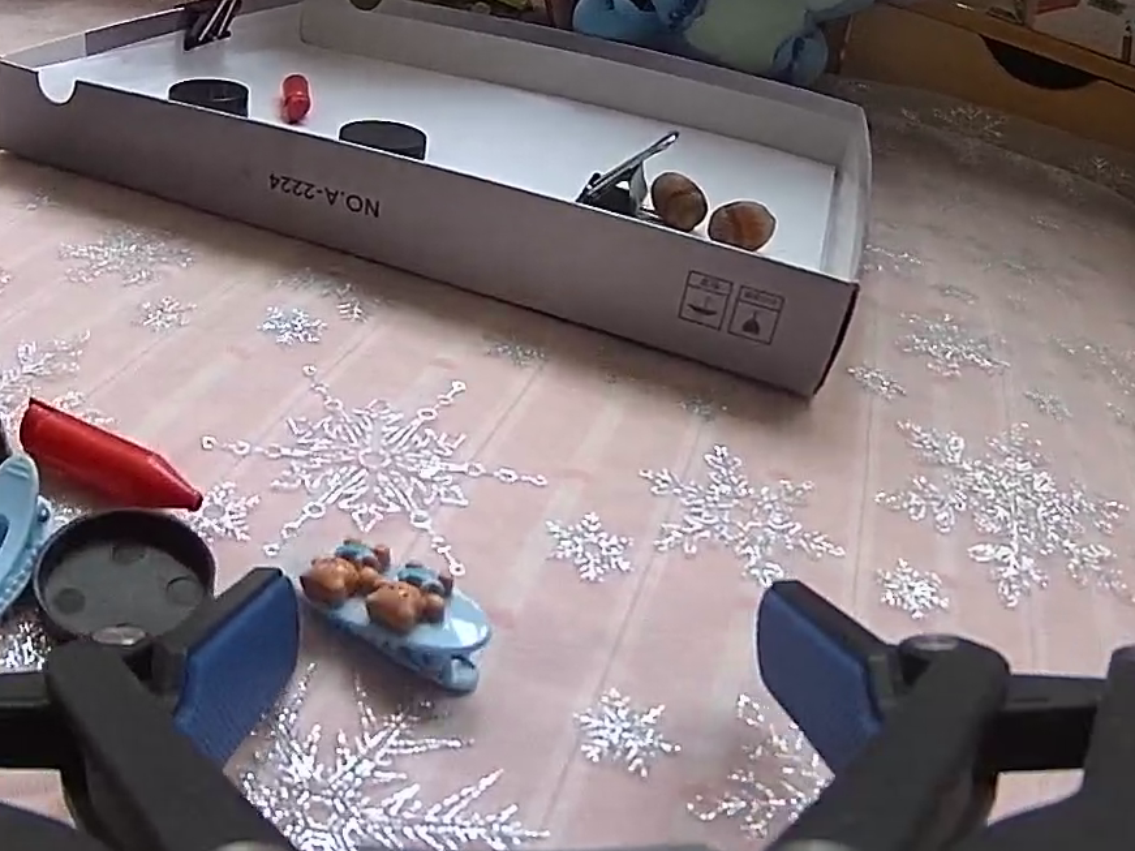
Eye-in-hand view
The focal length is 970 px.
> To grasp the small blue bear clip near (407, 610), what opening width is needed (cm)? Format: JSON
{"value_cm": 1.7}
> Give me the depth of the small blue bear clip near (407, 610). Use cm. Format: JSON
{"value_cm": 15.3}
